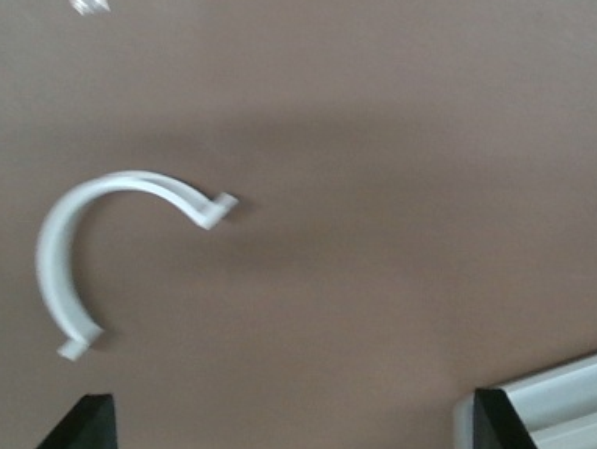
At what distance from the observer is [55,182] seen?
503mm

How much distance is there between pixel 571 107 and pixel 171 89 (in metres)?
0.294

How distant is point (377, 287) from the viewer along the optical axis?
0.475 m

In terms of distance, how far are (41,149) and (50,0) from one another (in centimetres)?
11.7

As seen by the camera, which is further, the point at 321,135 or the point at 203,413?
the point at 203,413

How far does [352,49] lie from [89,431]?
0.343m

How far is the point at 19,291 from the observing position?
0.539 metres

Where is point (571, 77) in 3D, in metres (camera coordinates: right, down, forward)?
(0.190, -0.102, 0.402)

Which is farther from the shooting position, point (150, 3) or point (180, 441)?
point (180, 441)

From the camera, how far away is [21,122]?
0.493 m

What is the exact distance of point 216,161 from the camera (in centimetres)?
47.1

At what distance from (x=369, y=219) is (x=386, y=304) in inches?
2.74

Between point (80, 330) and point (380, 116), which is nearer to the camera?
point (380, 116)

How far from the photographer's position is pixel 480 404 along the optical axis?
5.58 inches

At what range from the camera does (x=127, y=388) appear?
54.6 cm

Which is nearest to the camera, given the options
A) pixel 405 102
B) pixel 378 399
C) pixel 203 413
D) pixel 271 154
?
pixel 405 102

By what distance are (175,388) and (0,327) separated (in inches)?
6.49

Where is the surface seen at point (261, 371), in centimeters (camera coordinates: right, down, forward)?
(-2.9, 12.1, 51.6)

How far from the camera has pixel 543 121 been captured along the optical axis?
0.414m

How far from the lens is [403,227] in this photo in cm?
45.7

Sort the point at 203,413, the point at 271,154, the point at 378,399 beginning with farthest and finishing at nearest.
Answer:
1. the point at 203,413
2. the point at 378,399
3. the point at 271,154

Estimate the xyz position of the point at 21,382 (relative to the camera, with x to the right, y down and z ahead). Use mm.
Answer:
(-246, 139, 566)

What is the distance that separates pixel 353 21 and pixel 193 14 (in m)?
0.120
